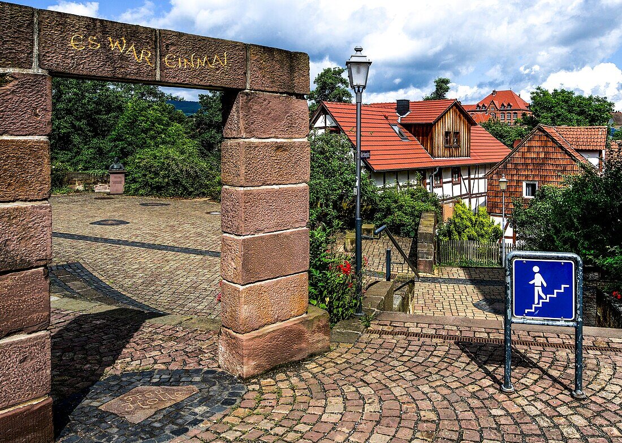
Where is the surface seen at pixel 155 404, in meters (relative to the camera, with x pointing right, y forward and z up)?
(-1.27, 4.45, -1.49)

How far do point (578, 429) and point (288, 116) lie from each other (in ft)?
11.7

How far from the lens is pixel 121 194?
83.1 ft

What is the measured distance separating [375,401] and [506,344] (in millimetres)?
1303

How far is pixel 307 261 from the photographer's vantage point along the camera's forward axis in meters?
5.59

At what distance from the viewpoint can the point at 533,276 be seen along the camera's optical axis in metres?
4.80

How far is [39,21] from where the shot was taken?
363 cm

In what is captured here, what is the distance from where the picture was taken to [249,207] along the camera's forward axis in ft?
16.2

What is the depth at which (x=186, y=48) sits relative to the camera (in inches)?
177

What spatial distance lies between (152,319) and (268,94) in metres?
3.46

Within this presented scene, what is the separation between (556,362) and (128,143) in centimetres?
3648

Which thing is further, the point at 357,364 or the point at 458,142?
the point at 458,142

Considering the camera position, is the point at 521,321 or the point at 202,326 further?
the point at 202,326

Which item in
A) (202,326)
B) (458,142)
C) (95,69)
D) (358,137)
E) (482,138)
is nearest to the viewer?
(95,69)

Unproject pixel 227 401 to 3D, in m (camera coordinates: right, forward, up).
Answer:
(-0.70, 4.57, -1.51)

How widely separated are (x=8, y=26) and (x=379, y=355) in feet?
14.1

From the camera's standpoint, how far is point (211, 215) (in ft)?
62.2

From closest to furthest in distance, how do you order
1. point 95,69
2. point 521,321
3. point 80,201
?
point 95,69 < point 521,321 < point 80,201

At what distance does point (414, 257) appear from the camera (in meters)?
16.2

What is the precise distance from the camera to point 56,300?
7.95 metres

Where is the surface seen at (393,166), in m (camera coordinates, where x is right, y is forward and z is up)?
(3.52, 23.38, 2.35)

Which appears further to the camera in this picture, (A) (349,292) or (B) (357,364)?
(A) (349,292)

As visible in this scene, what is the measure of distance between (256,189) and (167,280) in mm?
5791
